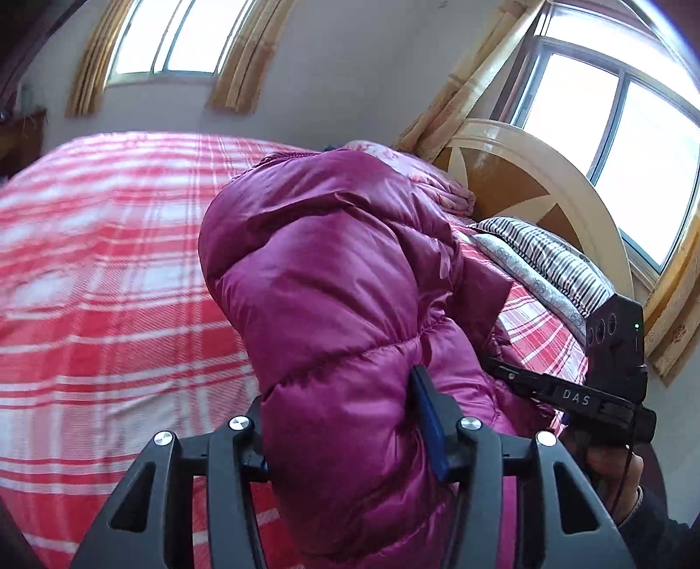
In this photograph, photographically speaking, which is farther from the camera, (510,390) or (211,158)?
(211,158)

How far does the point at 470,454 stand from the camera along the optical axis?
0.064 metres

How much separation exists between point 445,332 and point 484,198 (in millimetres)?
1266

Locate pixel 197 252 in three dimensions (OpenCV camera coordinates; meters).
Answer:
(-0.194, -0.061, 0.292)

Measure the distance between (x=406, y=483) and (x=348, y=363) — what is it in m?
0.049

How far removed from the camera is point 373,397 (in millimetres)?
90

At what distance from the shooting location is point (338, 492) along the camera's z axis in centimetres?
7.4

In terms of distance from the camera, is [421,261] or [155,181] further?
[155,181]

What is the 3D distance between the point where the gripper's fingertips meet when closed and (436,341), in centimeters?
4.6

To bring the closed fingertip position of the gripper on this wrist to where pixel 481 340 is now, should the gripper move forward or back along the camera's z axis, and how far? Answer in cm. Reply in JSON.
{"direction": "forward", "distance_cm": 5.8}

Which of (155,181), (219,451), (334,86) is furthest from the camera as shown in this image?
(334,86)

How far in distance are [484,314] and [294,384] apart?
0.160 meters

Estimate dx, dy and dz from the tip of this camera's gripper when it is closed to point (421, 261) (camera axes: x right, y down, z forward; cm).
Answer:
(3.7, -5.7, 1.1)

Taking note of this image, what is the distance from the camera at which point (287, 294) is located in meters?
0.094

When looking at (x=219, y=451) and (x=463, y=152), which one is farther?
(x=463, y=152)

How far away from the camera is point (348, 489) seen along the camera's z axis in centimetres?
7.4

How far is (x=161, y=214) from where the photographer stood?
324mm

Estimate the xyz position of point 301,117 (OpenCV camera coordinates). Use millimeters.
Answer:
(-407, -1441, 1735)

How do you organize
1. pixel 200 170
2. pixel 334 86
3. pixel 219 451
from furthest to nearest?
pixel 334 86 > pixel 200 170 > pixel 219 451

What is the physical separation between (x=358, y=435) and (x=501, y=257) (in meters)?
0.799

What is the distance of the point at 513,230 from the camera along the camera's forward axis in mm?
764

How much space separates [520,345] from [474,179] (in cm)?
108.4

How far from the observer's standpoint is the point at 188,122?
1.368 metres

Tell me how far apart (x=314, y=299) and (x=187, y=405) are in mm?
146

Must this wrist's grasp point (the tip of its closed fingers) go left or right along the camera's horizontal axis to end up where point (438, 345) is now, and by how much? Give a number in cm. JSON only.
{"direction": "right", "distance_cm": 4.4}

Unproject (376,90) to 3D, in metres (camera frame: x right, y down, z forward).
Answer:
(0.196, -1.799, 1.781)

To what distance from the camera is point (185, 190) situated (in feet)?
1.353
